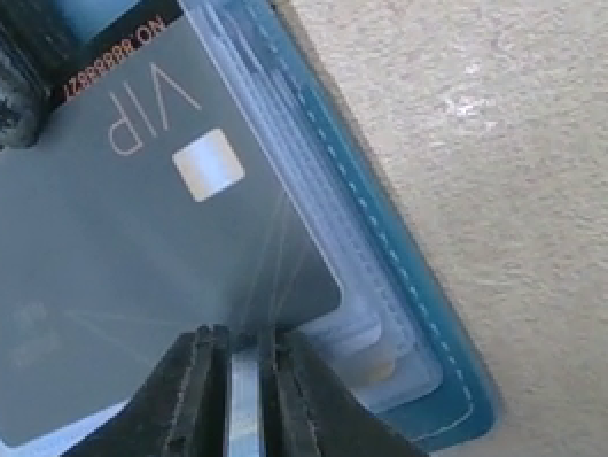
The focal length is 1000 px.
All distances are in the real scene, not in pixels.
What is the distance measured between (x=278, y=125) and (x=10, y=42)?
0.045 meters

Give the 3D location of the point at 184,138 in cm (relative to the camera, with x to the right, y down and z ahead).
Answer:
(-1.9, -1.4, 15.7)

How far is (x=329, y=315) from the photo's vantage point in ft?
0.511

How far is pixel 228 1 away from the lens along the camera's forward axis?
0.491ft

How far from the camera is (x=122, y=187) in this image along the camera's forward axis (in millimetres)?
165

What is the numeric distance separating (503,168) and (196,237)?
0.166 ft

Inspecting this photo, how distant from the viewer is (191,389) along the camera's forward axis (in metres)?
0.112

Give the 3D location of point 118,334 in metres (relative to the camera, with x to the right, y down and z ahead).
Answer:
(-0.033, 0.018, 0.176)

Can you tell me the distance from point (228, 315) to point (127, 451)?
0.232 feet

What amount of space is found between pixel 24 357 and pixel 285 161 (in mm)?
73

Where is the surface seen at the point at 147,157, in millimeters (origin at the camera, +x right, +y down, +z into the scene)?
(-25, -12, 161)

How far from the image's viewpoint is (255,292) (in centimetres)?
15.9

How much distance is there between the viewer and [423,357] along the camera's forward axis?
153 millimetres

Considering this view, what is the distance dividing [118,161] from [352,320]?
46mm

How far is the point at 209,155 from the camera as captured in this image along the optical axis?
15.6 cm

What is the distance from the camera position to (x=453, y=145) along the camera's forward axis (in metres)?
0.144

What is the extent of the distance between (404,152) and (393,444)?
0.199ft

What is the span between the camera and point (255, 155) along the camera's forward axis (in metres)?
0.153
